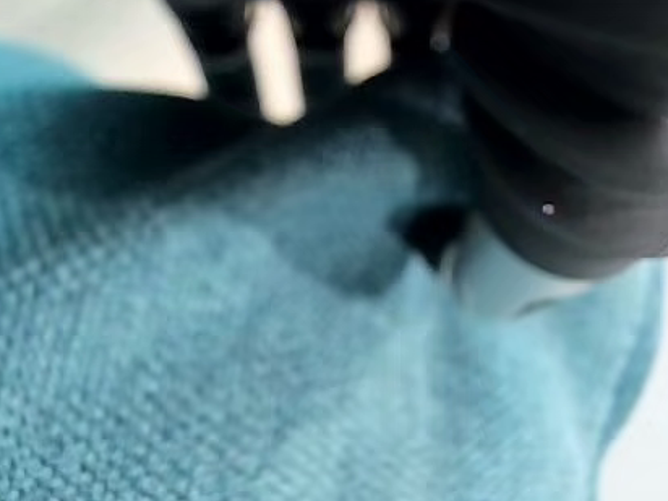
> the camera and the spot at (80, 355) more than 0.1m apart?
No
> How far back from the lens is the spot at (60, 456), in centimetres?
That's 7.0cm.
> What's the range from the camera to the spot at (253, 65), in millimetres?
Looks like 118mm.
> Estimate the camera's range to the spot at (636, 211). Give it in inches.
2.3in.
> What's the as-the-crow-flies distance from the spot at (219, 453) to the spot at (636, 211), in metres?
About 0.064m, straight-line.
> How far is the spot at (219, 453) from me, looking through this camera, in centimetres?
Maybe 7.5cm.
